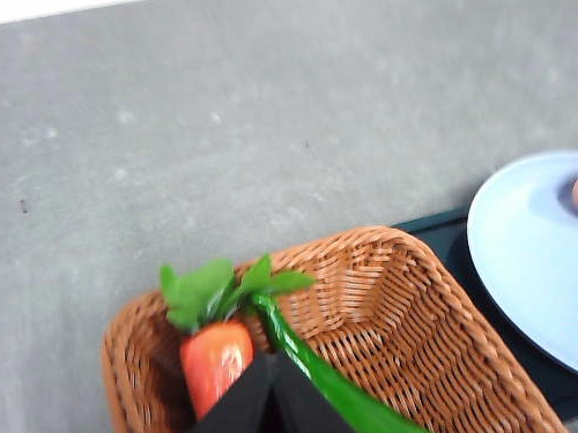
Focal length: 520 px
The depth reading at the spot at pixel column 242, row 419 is 9.0cm.
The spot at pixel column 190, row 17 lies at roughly 60.8cm from the camera.
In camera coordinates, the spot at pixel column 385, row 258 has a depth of 32.6cm.
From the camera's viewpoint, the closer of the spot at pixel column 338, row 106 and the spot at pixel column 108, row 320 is the spot at pixel column 108, row 320.
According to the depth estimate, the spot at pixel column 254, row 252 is 39.4cm from the camera.
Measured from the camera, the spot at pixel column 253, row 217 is 41.7cm away.
